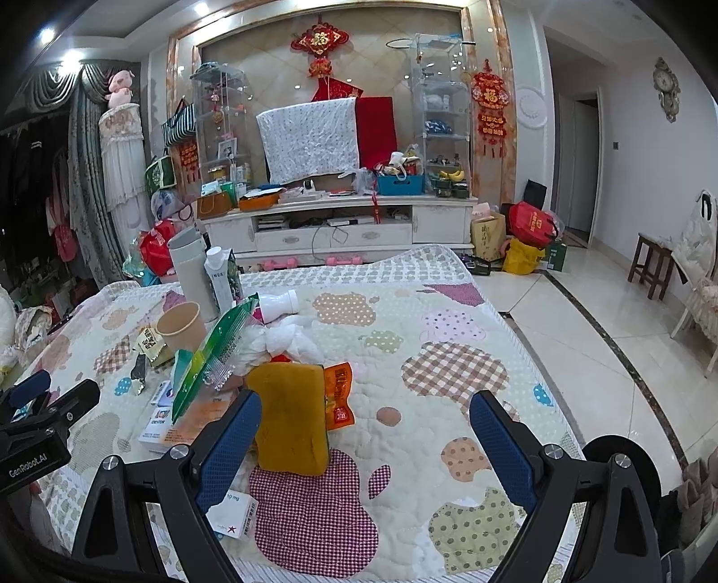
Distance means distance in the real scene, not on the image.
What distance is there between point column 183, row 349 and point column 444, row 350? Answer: 349 mm
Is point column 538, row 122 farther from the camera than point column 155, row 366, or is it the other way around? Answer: point column 538, row 122
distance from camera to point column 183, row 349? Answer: 304 mm
